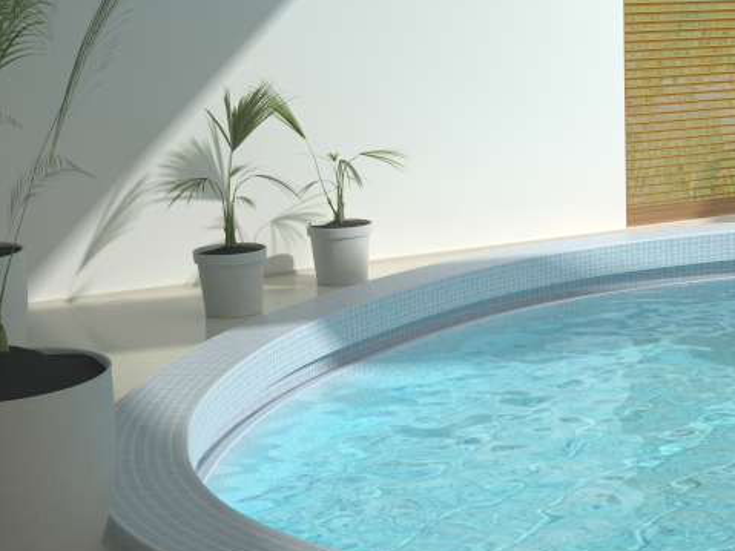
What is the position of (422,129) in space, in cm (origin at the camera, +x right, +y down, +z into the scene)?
(38, -98, 921)

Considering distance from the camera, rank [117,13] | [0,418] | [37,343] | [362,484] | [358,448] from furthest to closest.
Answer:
[117,13] → [37,343] → [358,448] → [362,484] → [0,418]

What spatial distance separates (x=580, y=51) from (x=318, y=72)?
1.99 m

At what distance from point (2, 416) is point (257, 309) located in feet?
13.1

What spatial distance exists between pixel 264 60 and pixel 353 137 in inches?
30.5

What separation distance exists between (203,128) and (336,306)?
1.75 m

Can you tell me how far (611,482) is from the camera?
549 centimetres

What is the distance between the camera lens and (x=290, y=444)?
20.6 ft

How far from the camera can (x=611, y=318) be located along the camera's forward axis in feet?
27.5

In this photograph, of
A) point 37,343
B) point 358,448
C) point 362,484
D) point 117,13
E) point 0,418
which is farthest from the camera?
point 117,13

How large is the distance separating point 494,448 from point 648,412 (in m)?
0.88

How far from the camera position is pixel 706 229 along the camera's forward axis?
9.43 m

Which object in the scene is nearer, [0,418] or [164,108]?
[0,418]

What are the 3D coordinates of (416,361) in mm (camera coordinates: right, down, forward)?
(277, 480, 7605)

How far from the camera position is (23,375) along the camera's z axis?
13.3 feet

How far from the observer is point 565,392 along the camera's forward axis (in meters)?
6.83

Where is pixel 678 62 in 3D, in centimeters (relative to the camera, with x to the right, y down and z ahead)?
(395, -271, 1699)

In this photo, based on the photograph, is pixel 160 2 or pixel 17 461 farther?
pixel 160 2

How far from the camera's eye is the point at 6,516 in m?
3.92

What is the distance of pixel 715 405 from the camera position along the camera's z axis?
21.1 ft

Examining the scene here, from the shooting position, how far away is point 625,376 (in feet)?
23.1

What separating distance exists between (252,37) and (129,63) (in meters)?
0.78

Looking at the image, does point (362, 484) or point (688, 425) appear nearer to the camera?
point (362, 484)
